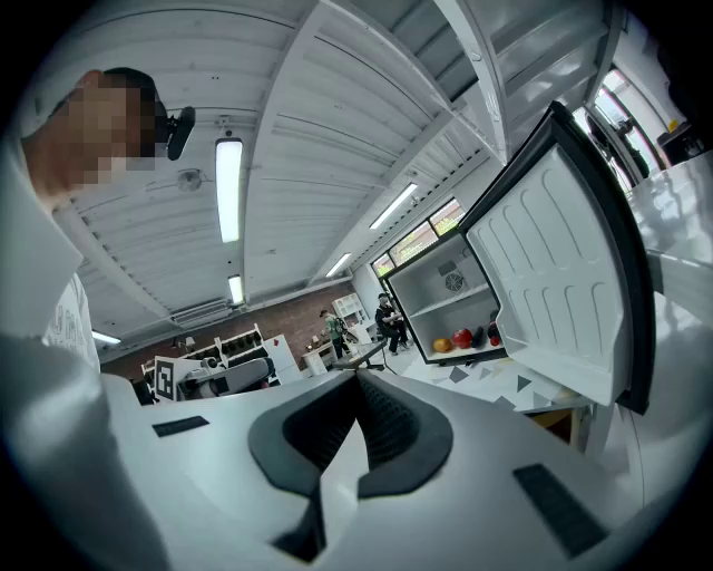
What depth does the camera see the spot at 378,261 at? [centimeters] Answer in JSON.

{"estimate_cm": 467.5}

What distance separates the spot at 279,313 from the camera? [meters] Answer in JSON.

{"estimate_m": 4.253}

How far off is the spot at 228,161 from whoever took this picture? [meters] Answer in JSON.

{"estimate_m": 0.887}

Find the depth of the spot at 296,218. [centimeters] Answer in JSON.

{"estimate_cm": 247.9}

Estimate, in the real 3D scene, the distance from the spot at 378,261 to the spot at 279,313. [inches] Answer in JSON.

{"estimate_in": 121.0}

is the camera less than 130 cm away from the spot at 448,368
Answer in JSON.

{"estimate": true}

